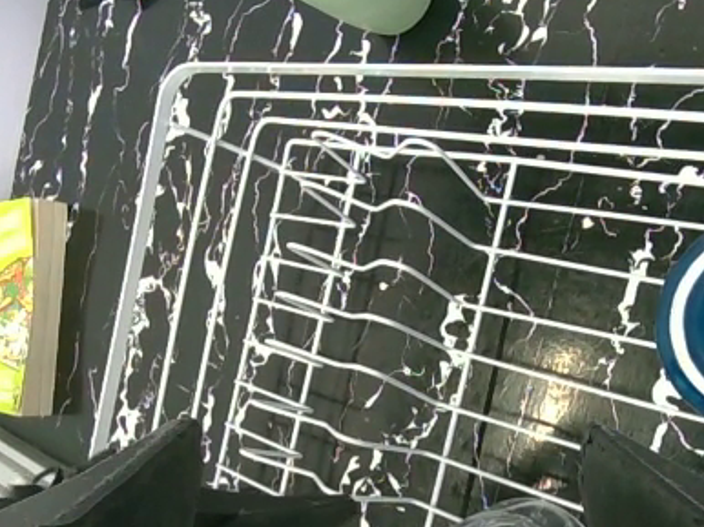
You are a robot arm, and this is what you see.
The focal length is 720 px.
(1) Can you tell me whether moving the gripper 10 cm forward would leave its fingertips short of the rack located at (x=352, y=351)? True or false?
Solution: true
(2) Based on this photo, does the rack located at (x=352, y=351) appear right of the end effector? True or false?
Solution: false
